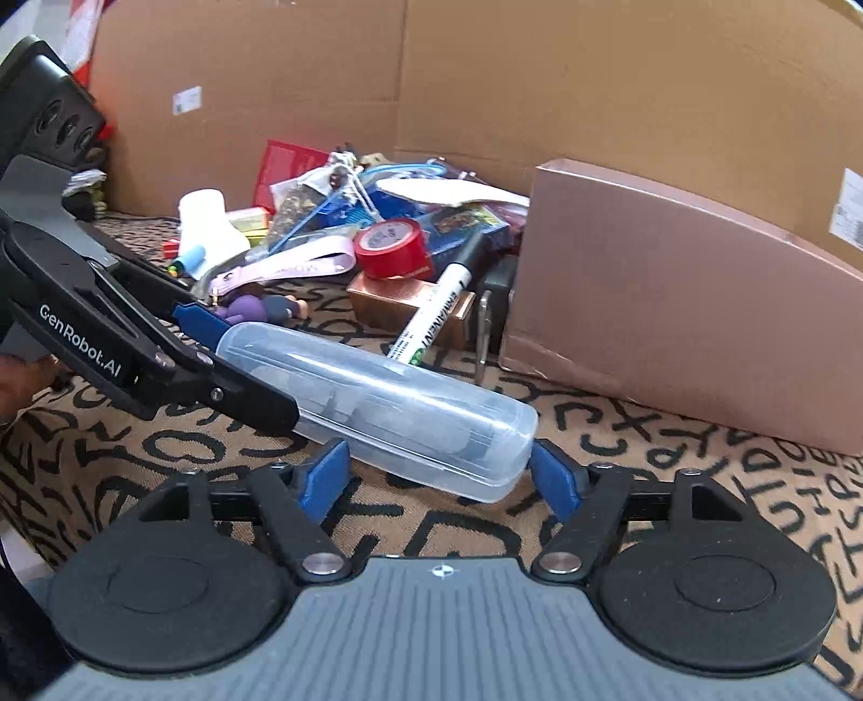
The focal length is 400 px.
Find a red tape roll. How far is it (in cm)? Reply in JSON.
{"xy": [391, 249], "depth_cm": 25.0}
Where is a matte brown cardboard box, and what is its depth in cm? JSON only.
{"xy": [735, 103], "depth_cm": 29.2}
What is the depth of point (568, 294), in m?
0.206
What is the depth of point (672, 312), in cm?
18.8
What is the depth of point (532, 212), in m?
0.192
